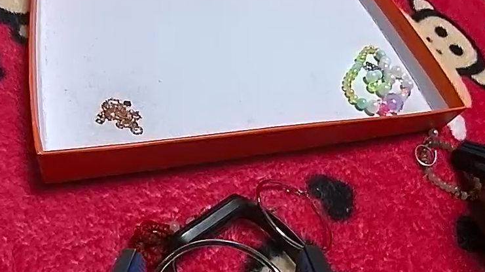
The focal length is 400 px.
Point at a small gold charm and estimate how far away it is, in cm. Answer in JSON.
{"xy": [116, 112], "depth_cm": 21.9}
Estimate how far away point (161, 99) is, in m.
0.232
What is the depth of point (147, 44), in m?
0.253
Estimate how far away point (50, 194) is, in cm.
18.7
